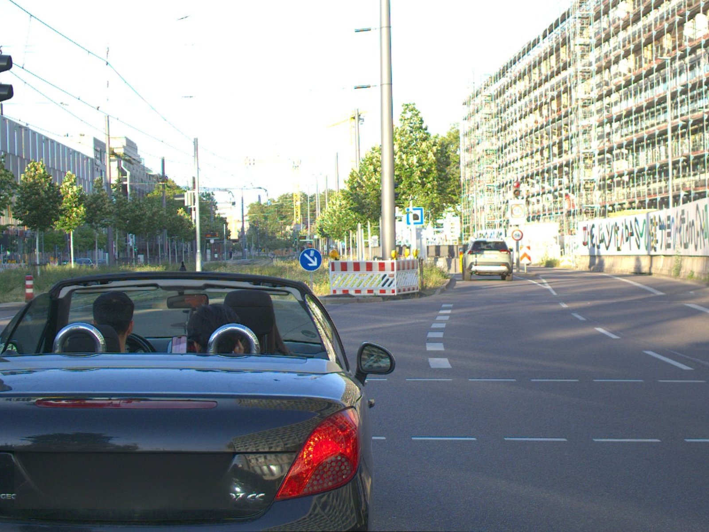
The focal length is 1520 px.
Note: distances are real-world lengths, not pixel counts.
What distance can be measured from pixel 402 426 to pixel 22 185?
154ft

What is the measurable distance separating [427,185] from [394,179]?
3.45 ft

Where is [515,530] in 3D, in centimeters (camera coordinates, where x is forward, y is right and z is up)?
(808, 85, -139)

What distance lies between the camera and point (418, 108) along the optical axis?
47.4 meters

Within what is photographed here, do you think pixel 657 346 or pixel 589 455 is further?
pixel 657 346

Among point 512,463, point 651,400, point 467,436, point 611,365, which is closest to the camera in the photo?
point 512,463

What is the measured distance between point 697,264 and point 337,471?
188 feet

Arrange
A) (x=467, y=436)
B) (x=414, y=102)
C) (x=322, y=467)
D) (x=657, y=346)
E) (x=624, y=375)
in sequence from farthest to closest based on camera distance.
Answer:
(x=414, y=102) > (x=657, y=346) > (x=624, y=375) > (x=467, y=436) > (x=322, y=467)

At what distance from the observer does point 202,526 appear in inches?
191

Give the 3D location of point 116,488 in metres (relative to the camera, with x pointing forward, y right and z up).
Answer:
(4.89, -0.77, -0.71)

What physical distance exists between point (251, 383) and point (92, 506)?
0.80 meters

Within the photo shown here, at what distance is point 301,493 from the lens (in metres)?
5.06

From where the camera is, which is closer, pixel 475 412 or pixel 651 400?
pixel 475 412

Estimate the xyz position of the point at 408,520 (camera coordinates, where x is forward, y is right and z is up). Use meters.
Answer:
(8.36, 0.30, -1.39)

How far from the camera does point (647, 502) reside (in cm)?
899

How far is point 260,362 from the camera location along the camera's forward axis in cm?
577

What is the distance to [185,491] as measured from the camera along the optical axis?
486cm

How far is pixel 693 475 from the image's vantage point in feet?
32.9

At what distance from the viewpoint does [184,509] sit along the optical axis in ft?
16.3

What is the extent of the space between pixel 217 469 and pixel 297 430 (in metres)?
0.29

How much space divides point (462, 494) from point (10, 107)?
6826 millimetres

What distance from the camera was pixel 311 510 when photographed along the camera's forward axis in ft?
16.6

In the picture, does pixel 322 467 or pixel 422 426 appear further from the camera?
pixel 422 426
